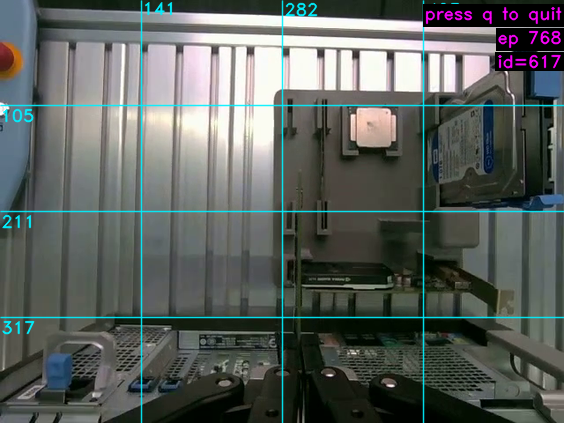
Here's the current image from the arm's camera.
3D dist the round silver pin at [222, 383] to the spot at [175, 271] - 29.9cm
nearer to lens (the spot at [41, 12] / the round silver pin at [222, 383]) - The round silver pin at [222, 383]
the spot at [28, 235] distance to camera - 37.8cm
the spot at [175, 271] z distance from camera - 38.2cm
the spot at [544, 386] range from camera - 26.2cm
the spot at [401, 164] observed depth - 38.2cm
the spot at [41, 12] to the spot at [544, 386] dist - 60.0cm
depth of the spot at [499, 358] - 31.5cm
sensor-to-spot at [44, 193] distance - 37.9cm
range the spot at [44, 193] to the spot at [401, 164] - 39.6cm
